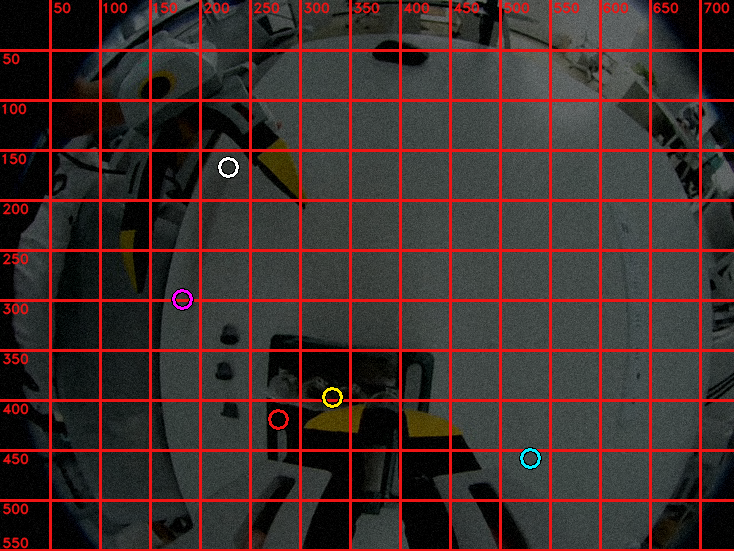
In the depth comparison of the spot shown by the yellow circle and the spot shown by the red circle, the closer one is the spot shown by the yellow circle.
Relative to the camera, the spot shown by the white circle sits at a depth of 9.5 inches.
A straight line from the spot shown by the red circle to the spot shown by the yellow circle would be 3.4 inches long.
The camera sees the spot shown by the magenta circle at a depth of 8.3 inches.
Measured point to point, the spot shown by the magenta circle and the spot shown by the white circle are 6.9 inches apart.
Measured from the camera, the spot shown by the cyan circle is 6.4 inches away.
